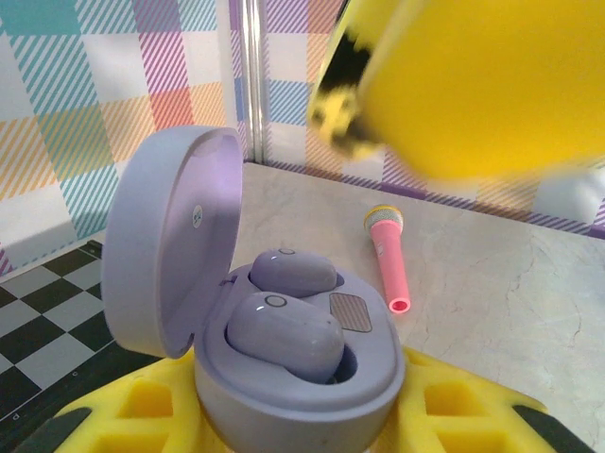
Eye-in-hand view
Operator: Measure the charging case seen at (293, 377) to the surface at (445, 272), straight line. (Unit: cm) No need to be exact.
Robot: About 43cm.
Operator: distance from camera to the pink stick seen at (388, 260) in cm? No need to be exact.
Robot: The camera is 43cm from the pink stick seen at (388, 260).
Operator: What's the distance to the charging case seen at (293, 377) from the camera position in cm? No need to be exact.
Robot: That's 6cm.
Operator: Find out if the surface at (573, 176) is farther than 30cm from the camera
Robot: yes
